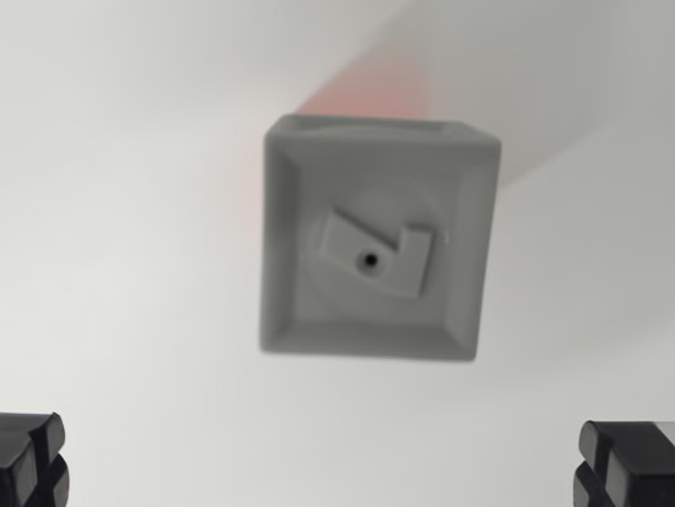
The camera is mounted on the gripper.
Depth estimate for the plain white tabletop at pixel (x=69, y=147), please. Report lengths in m.

around 0.253 m

For my depth test, please say which of pixel (x=114, y=245) and the grey cube at pixel (x=378, y=238) is the farther object.

pixel (x=114, y=245)

pixel (x=357, y=277) further than 0.4 m from cam
(yes/no)

no

Is distance camera to pixel (x=444, y=262) smaller than 0.3 m? (yes/no)

yes

Pixel (x=391, y=38) and pixel (x=453, y=250): which is further from the camera?

pixel (x=391, y=38)

Checking: how far is pixel (x=642, y=234) from my camera right now, in m?

around 0.262 m

Please give distance of the grey cube at pixel (x=378, y=238) from the plain white tabletop at pixel (x=69, y=147). Report lengths in m.

around 0.155 m

Could you estimate how far pixel (x=190, y=409) is from the camera, in m?

around 0.283 m

